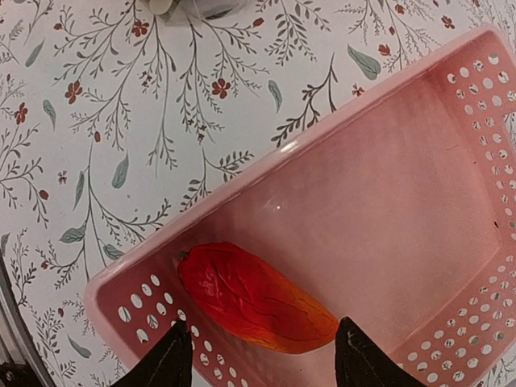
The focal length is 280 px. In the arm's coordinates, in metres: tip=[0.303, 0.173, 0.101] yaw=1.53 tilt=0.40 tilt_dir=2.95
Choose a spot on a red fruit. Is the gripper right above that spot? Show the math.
Red fruit: pixel (247, 297)
Spot straight below the gripper: (255, 282)
Gap right in the image: about -0.004 m
Gap up in the image: about -0.008 m
Image right, in the arm's axes = (cos(yaw), sin(yaw)) = (cos(1.53), sin(1.53)) = (0.041, 0.999)
Image up, in the arm's axes = (-sin(yaw), cos(yaw)) = (-0.999, 0.041)
Move = gap right * image right + gap up * image up = -0.004 * (0.041, 0.999) + (-0.008) * (-0.999, 0.041) = (0.008, -0.004) m
Target = tip + move = (0.303, 0.173) + (0.008, -0.004) = (0.311, 0.169) m
Distance to move = sqrt(0.008^2 + (-0.004)^2) = 0.009 m
Lined up (within 0.02 m)? 0.009 < 0.02, so yes
